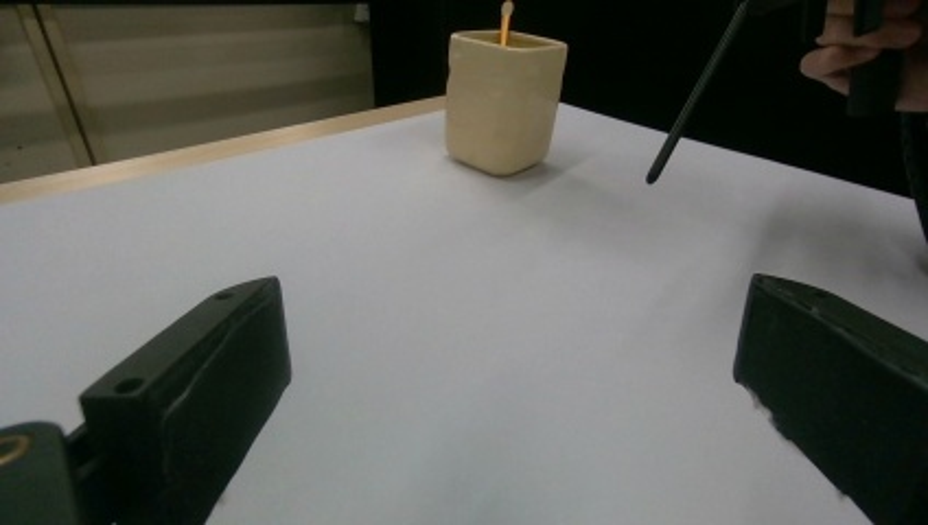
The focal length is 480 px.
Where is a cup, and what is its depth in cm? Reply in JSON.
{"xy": [504, 79], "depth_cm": 37.8}
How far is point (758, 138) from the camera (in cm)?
75.6
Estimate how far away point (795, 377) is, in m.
0.077
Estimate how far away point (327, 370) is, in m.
0.222
